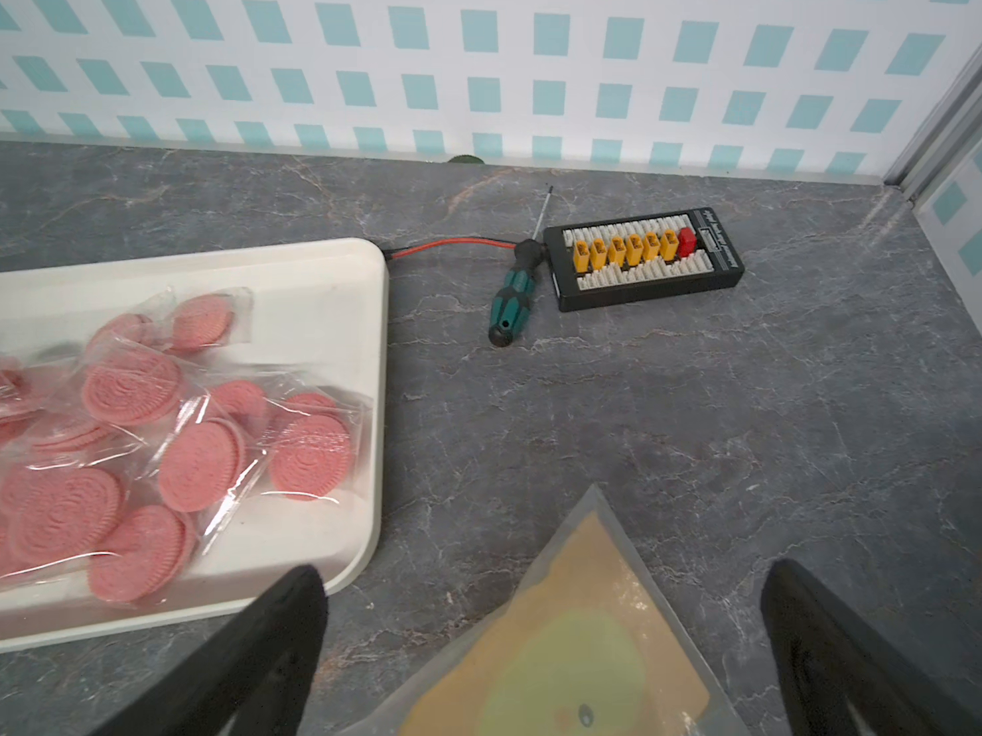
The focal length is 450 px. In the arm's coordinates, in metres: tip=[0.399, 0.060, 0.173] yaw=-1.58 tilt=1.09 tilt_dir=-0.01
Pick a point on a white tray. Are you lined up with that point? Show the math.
White tray: at (320, 284)
Where the gripper would land if lowered straight down: (534, 656)
Gap right in the picture ≈ -0.167 m
Gap up in the picture ≈ 0.220 m
Picture right, in the arm's axes = (cos(yaw), sin(yaw)) = (cos(-1.58), sin(-1.58)) = (-0.009, -1.000)
Picture up, in the arm's axes = (-sin(yaw), cos(yaw)) = (1.000, -0.009)
Move = gap right · picture right + gap up · picture up = -0.167 · (-0.009, -1.000) + 0.220 · (1.000, -0.009) = (0.222, 0.165) m
Goal = tip + move = (0.399, 0.060) + (0.222, 0.165) = (0.621, 0.225) m
Length of the move = √(0.222² + 0.165²) = 0.277 m
Lined up (within 0.02 m)? 0.277 ≥ 0.02, so no
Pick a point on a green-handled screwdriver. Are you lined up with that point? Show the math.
Green-handled screwdriver: at (510, 308)
Where the gripper would land if lowered straight down: (534, 656)
Gap right in the picture ≈ -0.020 m
Gap up in the picture ≈ 0.188 m
Picture right, in the arm's axes = (cos(yaw), sin(yaw)) = (cos(-1.58), sin(-1.58)) = (-0.009, -1.000)
Picture up, in the arm's axes = (-sin(yaw), cos(yaw)) = (1.000, -0.009)
Move = gap right · picture right + gap up · picture up = -0.020 · (-0.009, -1.000) + 0.188 · (1.000, -0.009) = (0.188, 0.018) m
Goal = tip + move = (0.399, 0.060) + (0.188, 0.018) = (0.587, 0.078) m
Length of the move = √(0.188² + 0.018²) = 0.189 m
Lined up (within 0.02 m)? 0.189 ≥ 0.02, so no
